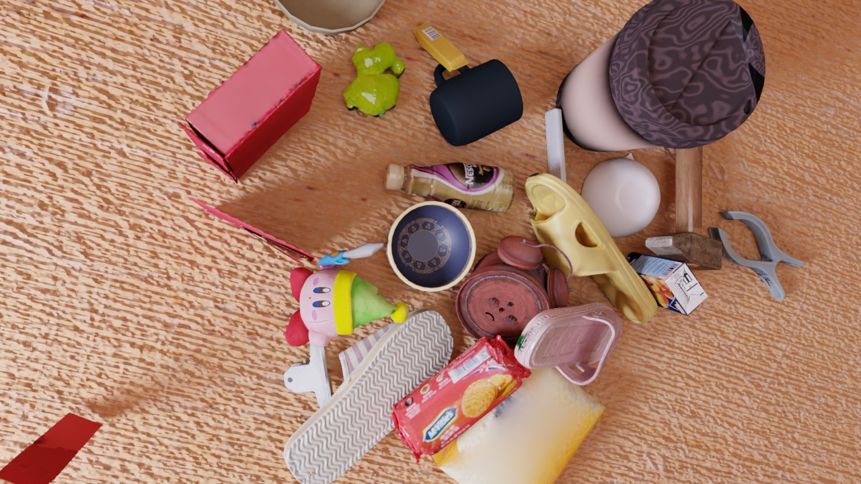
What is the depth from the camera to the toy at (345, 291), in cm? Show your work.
Edge pixels: (286, 340), (404, 303)
Physical size parallel to the image plane ≈ 15.0 cm
Size in pixels = √((404 - 286)² + (340 - 303)²) = 124 px
Focal length ≈ 620 px
Distance from the camera = focal length × physical size / size in pixels = 620 × 15.0 / 124 = 75.0 cm
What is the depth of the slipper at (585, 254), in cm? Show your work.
Edge pixels: (533, 173), (638, 323)
Physical size parallel to the image plane ≈ 24.5 cm
Size in pixels = √((638 - 533)² + (323 - 173)²) = 183 px
Distance from the camera = focal length × physical size / size in pixels = 620 × 24.5 / 183 = 83.0 cm
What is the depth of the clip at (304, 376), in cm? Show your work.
Edge pixels: (320, 347), (320, 406)
Physical size parallel to the image plane ≈ 7.5 cm
Size in pixels = 406 - 347 = 59 px
Distance from the camera = focal length × physical size / size in pixels = 620 × 7.5 / 59 = 78.8 cm
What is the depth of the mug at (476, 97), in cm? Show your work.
Edge pixels: (429, 102), (523, 102)
Physical size parallel to the image plane ≈ 12.2 cm
Size in pixels = 523 - 429 = 94 px
Distance from the camera = focal length × physical size / size in pixels = 620 × 12.2 / 94 = 80.5 cm
